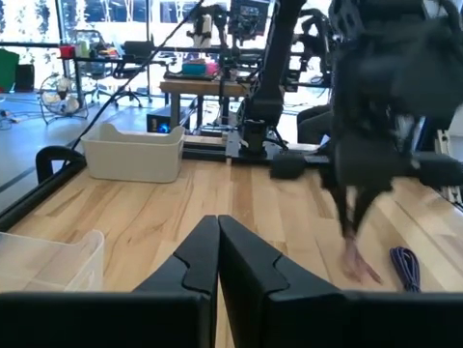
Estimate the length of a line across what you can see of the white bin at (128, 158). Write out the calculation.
Actual size ≈ 18.4 cm
Opposite edges: (85, 151), (181, 155)
Size in pixels = √((181 − 85)² + (155 − 151)²) = 96 px
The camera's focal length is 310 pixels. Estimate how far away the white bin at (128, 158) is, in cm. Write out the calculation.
Distance = focal length × actual size / size in pixels = 310 × 18.4 / 96 = 59.4 cm
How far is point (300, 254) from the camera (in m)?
0.43
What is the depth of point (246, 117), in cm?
69.2
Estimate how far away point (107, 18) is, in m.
3.69
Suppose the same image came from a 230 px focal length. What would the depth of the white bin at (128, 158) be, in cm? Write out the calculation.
Distance = focal length × actual size / size in pixels = 230 × 18.4 / 96 = 44.1 cm
